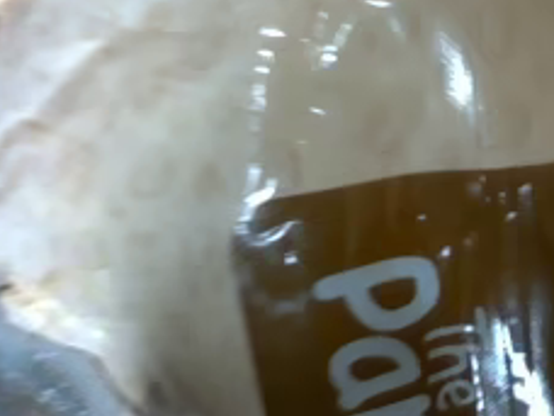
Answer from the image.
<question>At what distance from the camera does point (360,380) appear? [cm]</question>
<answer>roughly 10.7 cm</answer>
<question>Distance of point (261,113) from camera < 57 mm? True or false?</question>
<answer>false</answer>
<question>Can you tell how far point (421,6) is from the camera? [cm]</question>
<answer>roughly 9.4 cm</answer>
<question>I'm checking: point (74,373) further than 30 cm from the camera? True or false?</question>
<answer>false</answer>
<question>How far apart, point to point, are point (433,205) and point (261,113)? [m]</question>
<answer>roughly 0.026 m</answer>
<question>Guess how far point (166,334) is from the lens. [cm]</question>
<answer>roughly 11.7 cm</answer>
